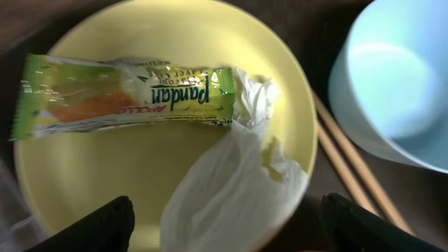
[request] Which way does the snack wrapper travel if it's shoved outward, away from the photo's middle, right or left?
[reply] left
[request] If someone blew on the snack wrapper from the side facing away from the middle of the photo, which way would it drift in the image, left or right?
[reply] right
